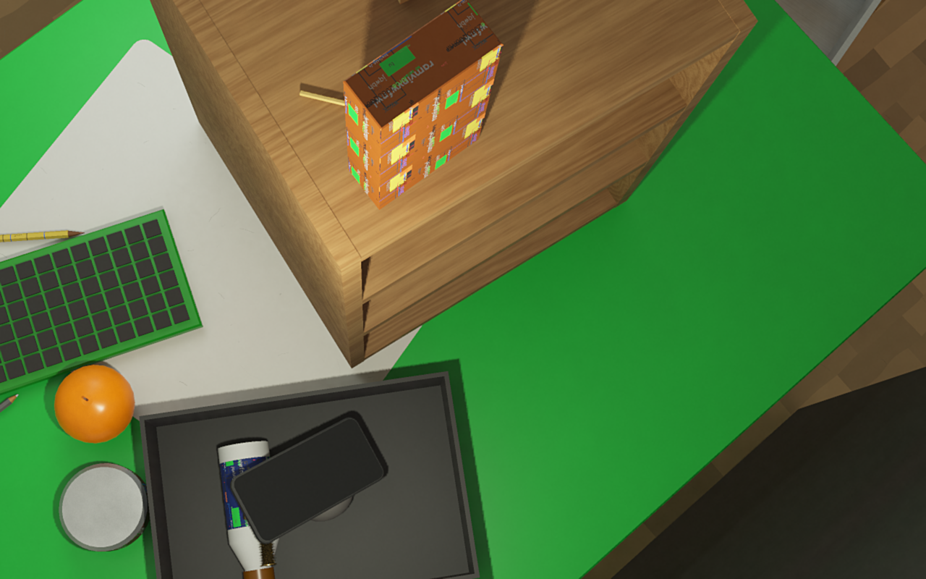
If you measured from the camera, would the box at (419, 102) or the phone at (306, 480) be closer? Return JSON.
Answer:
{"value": "box"}
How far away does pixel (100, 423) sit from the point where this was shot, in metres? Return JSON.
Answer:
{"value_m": 1.25}
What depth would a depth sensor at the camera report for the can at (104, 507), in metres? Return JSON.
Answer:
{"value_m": 1.26}
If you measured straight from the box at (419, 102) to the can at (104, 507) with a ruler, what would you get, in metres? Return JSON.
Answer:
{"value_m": 0.71}
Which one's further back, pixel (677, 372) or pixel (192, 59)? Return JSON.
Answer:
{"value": "pixel (677, 372)"}
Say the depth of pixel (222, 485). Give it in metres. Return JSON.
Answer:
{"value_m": 1.27}
